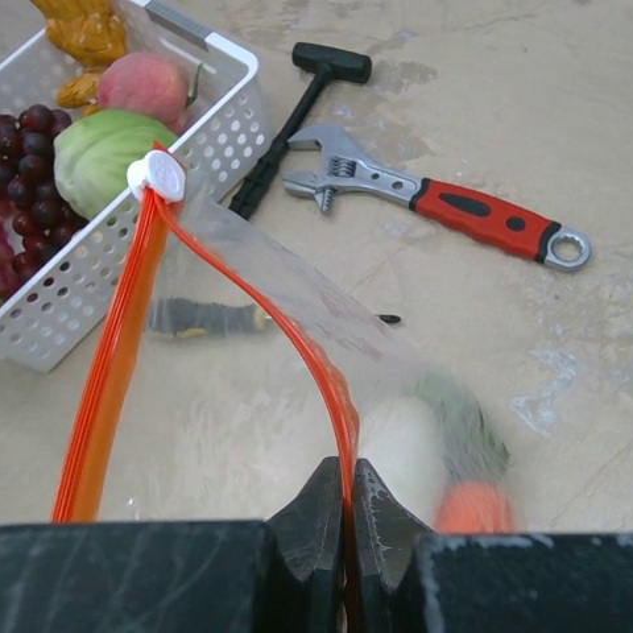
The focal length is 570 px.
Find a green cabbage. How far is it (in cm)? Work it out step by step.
Position in the image: (102, 156)
Endpoints: (59, 193), (142, 113)
Apparent size = sqrt((142 - 59)^2 + (193 - 113)^2) = 115 px
Actual size ≈ 8.6 cm
Distance = focal length * actual size / apparent size = 570 * 8.6 / 115 = 42.6 cm
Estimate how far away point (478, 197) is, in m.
0.424
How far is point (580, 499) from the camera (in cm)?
34.4
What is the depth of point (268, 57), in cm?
54.7
